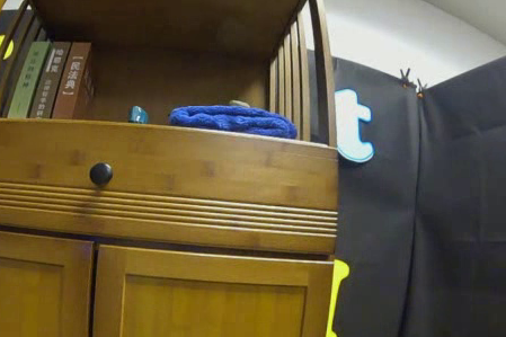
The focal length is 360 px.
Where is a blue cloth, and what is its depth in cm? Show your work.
Pixel: (231, 118)
Opposite edges: (172, 111), (293, 125)
Apparent size = √((293 − 172)² + (125 − 111)²) = 122 px
Actual size ≈ 17.4 cm
Distance from the camera = focal length × actual size / apparent size = 360 × 17.4 / 122 = 51.3 cm
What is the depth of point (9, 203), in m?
0.366
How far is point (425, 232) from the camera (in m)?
1.003
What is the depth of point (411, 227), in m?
1.045
